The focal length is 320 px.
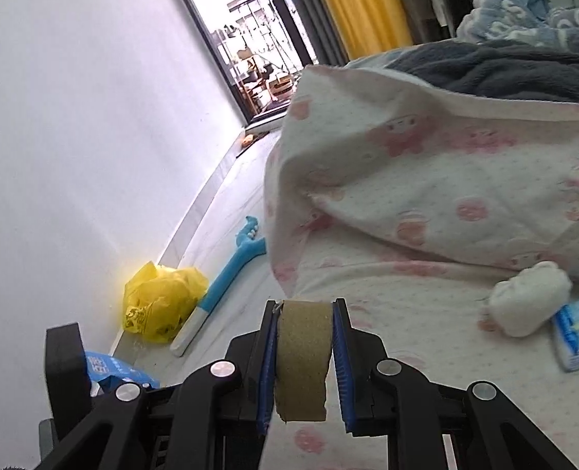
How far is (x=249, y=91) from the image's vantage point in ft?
7.912

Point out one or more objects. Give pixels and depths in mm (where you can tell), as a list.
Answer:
- yellow plastic bag [162,301]: 982 mm
- brown cardboard tape ring [304,360]
- blue long-handled brush [224,281]: 1104 mm
- balled white tissue [530,299]: 169 mm

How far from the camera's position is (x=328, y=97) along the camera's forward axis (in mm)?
319

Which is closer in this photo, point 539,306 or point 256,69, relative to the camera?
point 539,306

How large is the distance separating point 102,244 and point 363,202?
41.51 inches

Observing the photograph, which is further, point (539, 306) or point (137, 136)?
point (137, 136)

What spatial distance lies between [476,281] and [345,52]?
69.31 inches

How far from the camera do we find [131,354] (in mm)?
1007

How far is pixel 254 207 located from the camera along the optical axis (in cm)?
146.6

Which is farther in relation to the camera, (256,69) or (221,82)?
(256,69)

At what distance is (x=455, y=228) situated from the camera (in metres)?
0.245

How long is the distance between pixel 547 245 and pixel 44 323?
1.149m

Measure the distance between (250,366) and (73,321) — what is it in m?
1.075

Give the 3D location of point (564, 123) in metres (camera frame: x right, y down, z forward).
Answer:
(0.229, -0.092, 0.177)

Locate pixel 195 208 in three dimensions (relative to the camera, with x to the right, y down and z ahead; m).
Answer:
(-0.492, -0.134, 1.595)

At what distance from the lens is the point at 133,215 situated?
1.206 meters

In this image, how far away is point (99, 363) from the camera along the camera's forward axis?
66.3 cm

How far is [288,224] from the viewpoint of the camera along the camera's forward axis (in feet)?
1.325
